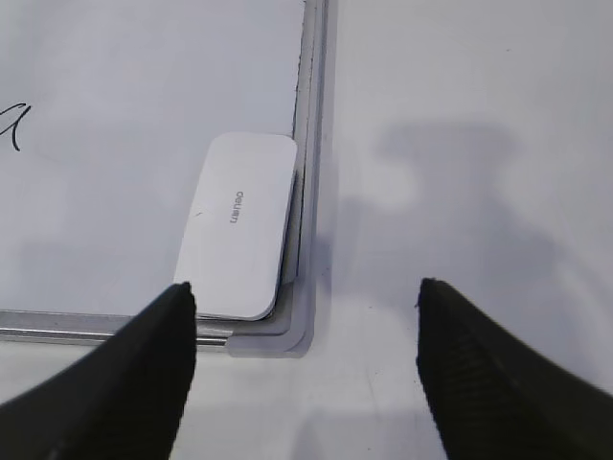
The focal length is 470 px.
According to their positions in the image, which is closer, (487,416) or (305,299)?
(487,416)

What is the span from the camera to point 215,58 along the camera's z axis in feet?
1.335

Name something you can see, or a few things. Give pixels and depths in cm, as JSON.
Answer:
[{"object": "eraser", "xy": [240, 223], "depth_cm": 28.8}]

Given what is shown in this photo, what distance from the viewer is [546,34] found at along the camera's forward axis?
40.7 centimetres

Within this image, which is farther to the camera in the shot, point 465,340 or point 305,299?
point 305,299

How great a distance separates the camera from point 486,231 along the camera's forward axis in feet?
1.057

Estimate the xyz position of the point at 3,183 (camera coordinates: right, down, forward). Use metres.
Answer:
(-0.230, -0.022, 0.357)

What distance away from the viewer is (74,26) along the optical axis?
439 mm

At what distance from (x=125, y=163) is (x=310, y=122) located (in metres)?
0.145

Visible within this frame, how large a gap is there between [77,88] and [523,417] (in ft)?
1.391

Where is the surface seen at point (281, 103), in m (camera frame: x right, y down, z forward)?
(-0.022, -0.087, 0.375)

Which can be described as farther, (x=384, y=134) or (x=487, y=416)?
(x=384, y=134)

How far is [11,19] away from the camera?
0.450 metres

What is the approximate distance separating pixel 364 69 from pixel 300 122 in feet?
0.272

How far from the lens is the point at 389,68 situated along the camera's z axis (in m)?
0.399

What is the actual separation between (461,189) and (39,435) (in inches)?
12.48

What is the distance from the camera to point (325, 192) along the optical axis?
0.345 metres

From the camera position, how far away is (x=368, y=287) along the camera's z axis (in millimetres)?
308
